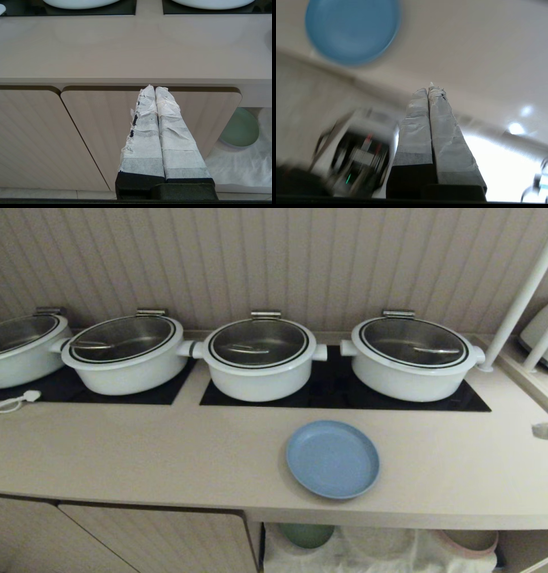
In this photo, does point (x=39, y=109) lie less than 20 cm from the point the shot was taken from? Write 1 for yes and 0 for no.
0
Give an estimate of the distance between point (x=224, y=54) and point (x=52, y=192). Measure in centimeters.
About 116.6 cm.
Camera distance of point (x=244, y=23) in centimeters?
About 49.4 cm.
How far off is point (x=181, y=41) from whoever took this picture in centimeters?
About 45.2 cm.
